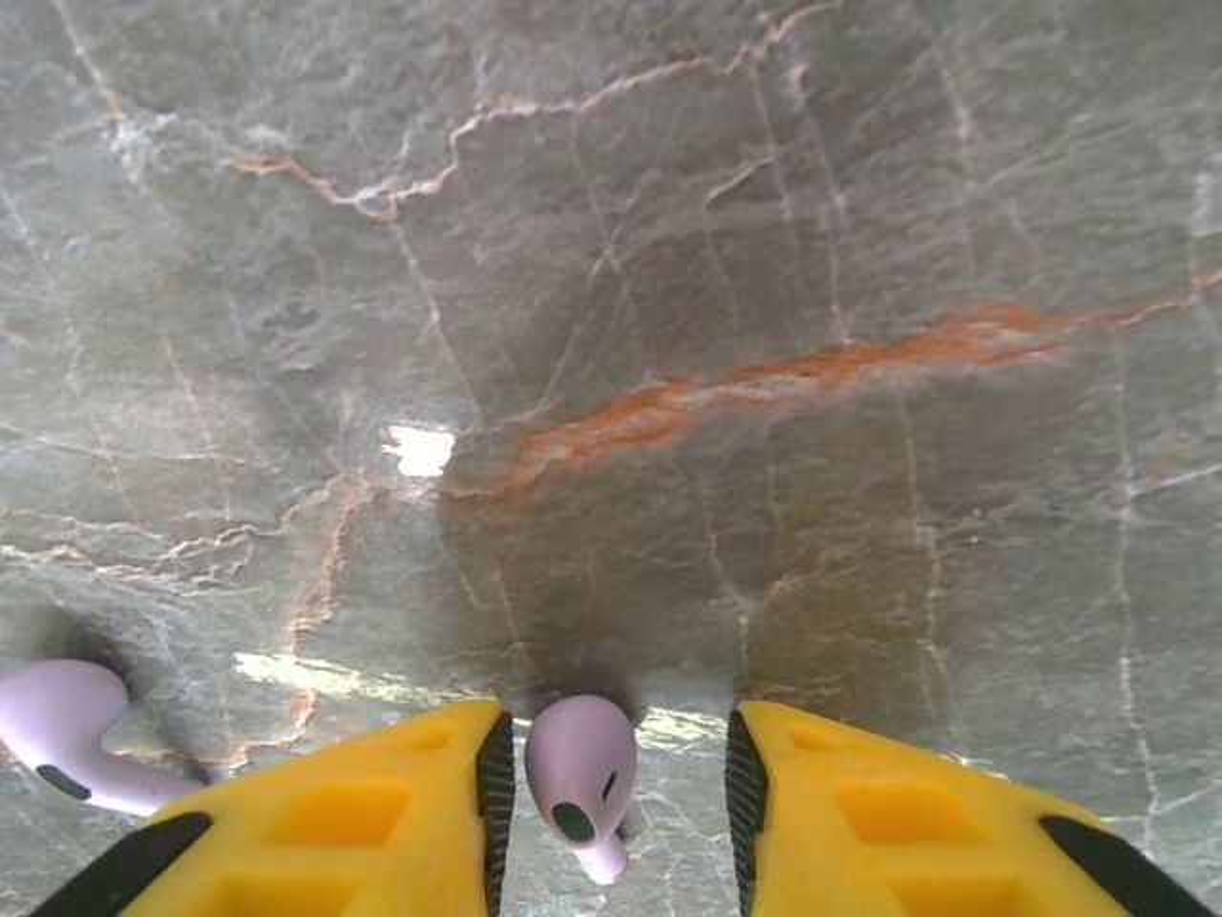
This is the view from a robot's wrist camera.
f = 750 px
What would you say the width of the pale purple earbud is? 0.012 meters
